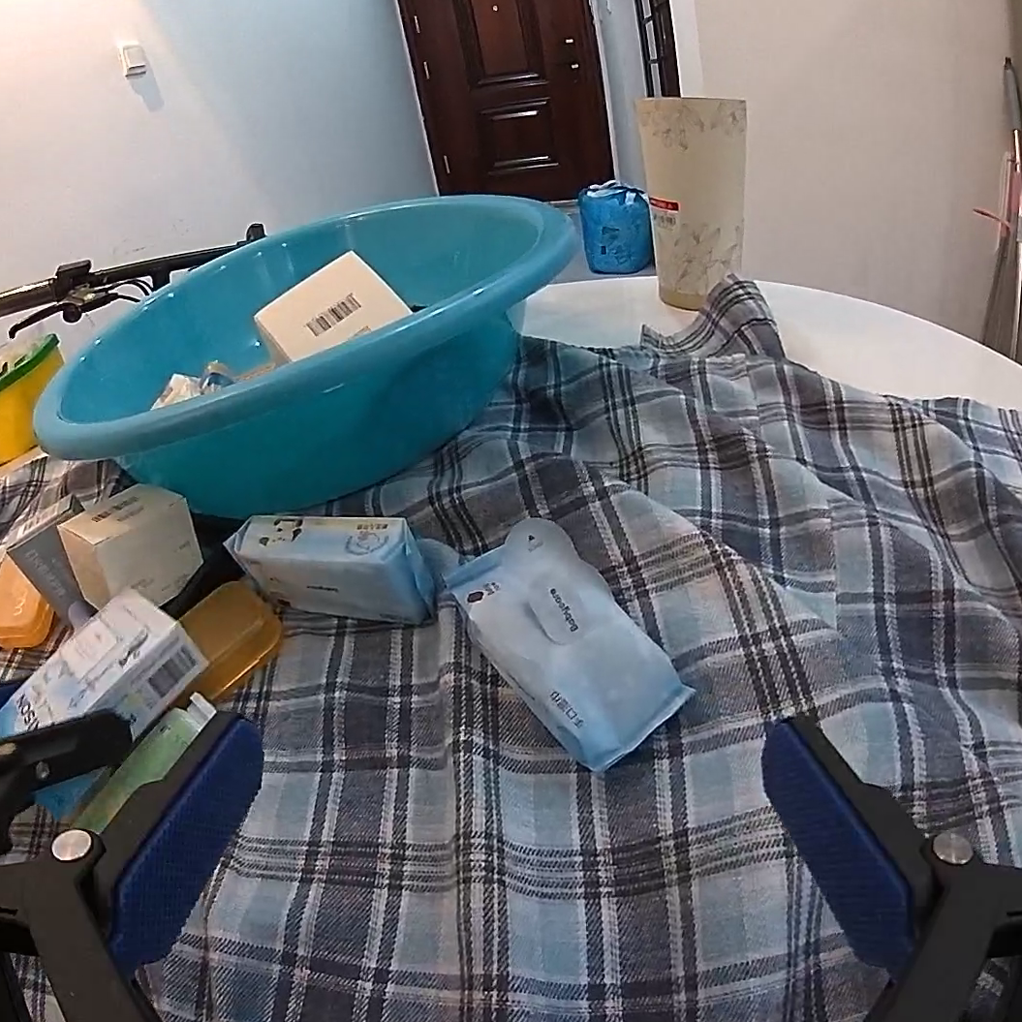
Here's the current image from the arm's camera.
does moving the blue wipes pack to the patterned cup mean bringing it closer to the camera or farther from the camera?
farther
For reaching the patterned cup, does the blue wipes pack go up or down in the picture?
up
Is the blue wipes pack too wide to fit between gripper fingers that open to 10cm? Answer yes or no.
no
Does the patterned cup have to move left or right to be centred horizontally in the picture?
left
